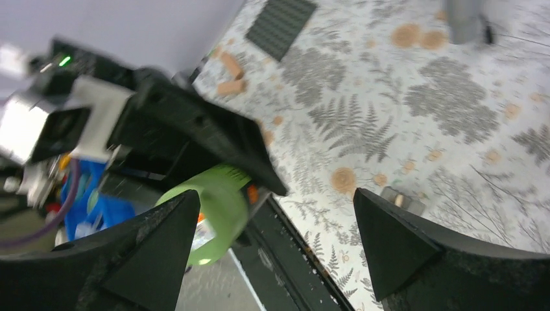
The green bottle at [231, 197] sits 3.2 centimeters from the gripper's fingertips.
